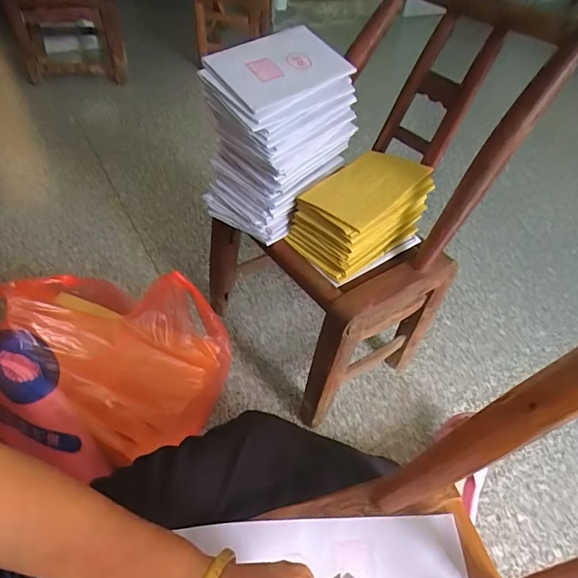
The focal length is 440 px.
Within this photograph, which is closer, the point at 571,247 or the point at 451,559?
the point at 451,559

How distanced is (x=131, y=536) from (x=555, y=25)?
74.0 centimetres

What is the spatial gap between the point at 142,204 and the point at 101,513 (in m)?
1.09

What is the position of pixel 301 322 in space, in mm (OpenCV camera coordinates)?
(28, 76, 1019)

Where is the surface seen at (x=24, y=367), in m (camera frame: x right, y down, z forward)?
(-0.391, 0.116, 0.649)

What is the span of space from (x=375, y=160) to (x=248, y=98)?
0.965 feet

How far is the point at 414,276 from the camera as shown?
68.8 cm

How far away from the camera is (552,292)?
1.11m

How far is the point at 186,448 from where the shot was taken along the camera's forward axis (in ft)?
1.66

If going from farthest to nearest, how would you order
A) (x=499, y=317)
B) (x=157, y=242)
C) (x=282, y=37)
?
(x=157, y=242)
(x=499, y=317)
(x=282, y=37)

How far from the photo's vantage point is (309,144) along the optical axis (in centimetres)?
66.8

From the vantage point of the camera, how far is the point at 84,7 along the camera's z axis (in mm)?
1457

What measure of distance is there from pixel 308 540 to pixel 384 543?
0.240 ft

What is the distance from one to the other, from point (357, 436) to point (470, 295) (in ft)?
1.69

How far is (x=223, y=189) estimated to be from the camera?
0.73 m

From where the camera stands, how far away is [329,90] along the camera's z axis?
64.1 cm

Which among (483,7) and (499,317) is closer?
(483,7)

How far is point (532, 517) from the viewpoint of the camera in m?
0.76

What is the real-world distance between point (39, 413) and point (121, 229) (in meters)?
0.63

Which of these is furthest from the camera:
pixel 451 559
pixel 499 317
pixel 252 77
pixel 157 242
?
pixel 157 242

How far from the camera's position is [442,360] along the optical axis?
3.170ft

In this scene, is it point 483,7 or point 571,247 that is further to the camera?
point 571,247

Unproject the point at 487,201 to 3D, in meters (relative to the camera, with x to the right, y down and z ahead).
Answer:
(0.679, -0.299, 1.500)
